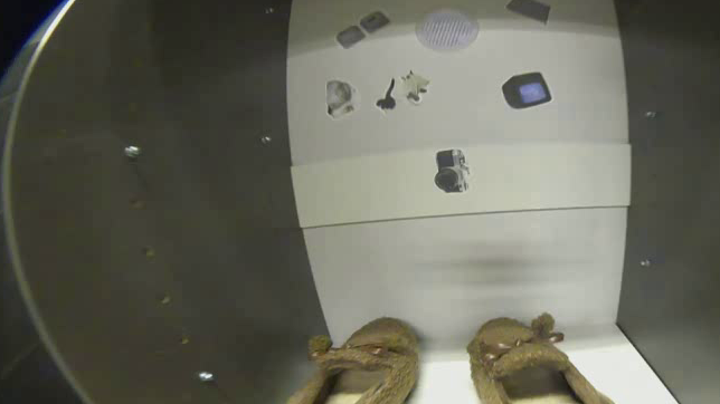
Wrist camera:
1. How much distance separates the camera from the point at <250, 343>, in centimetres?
24.9 cm.
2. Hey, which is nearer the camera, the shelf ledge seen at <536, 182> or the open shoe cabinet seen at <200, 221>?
The open shoe cabinet.
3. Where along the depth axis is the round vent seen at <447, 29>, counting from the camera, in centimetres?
30.4 cm.
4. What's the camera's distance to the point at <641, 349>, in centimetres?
23.4 cm.
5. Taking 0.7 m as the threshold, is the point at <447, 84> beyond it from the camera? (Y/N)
N.
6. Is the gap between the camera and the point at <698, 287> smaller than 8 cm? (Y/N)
N.
